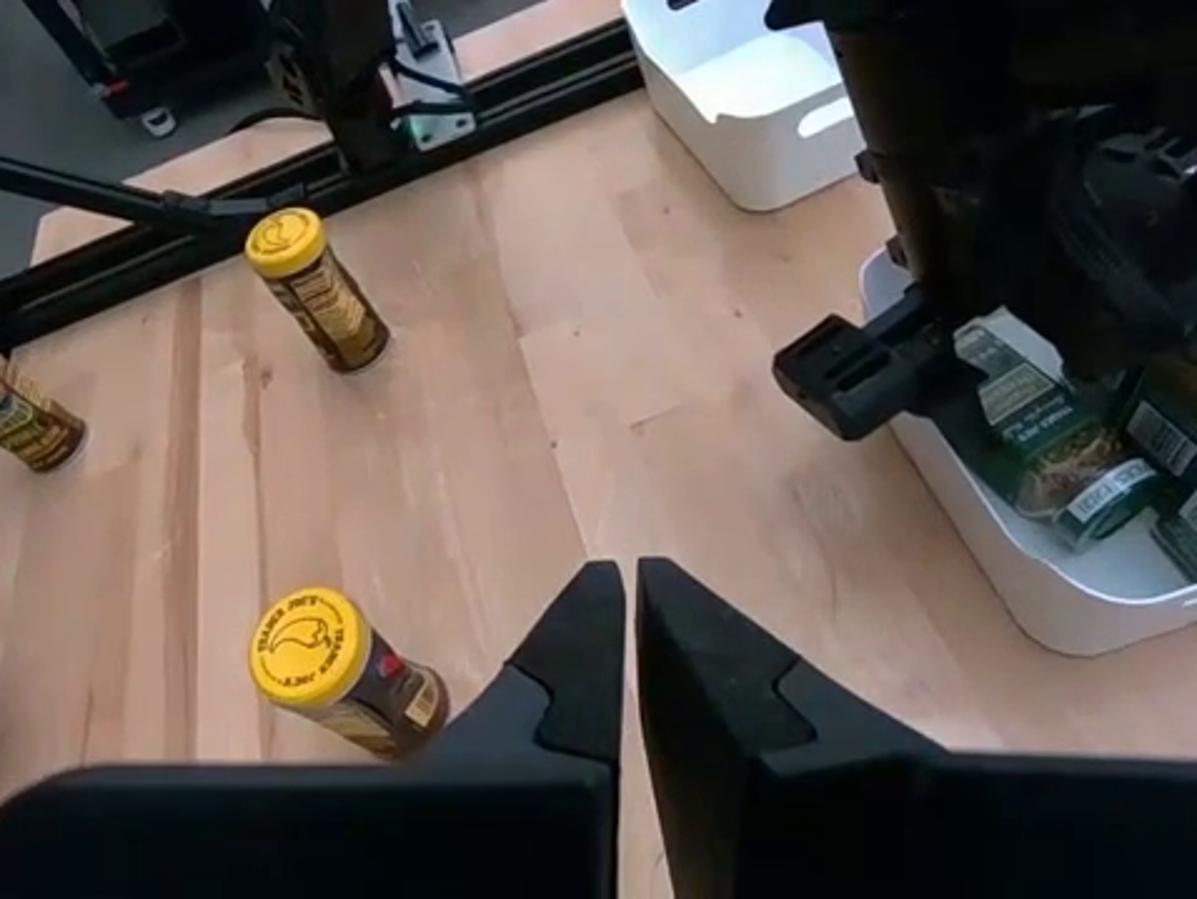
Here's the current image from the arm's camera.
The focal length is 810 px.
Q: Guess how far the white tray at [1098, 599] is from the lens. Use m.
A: 0.291
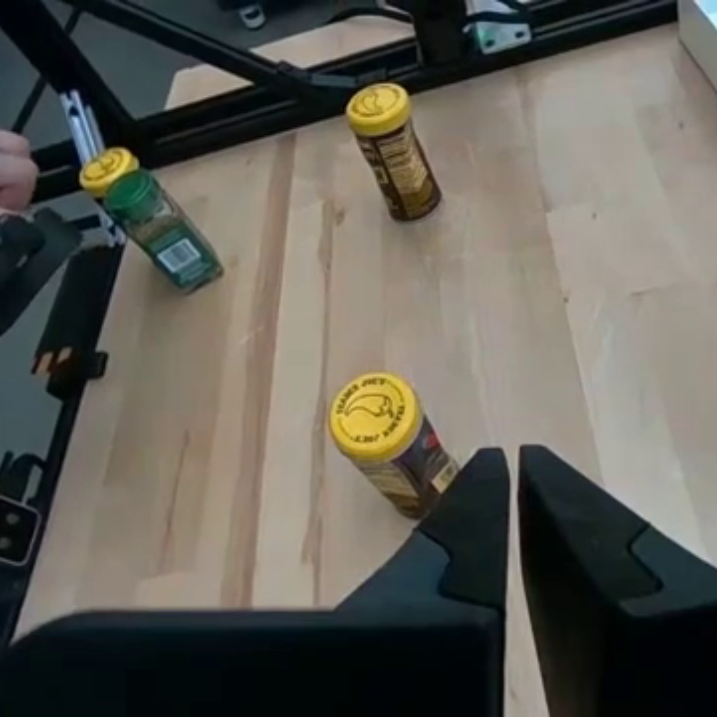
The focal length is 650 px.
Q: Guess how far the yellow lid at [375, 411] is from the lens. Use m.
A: 0.341
